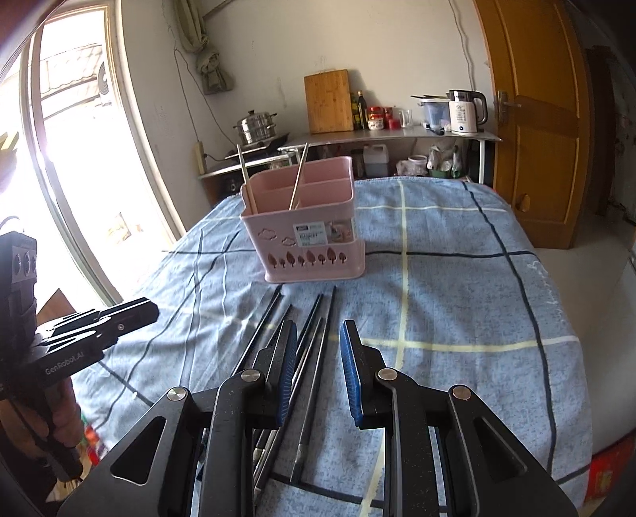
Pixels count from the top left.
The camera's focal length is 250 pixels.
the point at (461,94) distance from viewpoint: 79 cm
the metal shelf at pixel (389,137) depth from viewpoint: 105 cm
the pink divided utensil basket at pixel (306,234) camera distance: 30 cm
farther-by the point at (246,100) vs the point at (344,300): 119 cm
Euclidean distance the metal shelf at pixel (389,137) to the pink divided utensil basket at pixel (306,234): 104 cm
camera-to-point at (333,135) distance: 131 cm
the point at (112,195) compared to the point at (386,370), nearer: the point at (386,370)
